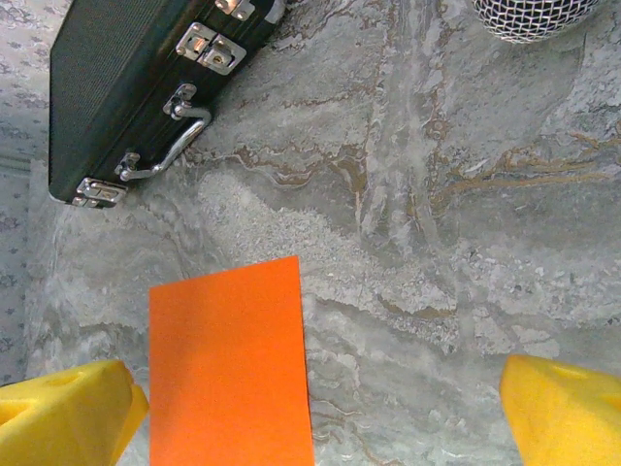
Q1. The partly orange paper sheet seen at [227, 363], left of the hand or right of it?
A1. left

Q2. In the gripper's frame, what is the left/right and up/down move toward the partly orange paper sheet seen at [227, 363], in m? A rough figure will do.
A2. left 0.06 m / down 0.13 m

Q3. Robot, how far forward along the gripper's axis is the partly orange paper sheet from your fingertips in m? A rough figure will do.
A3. 0.13 m

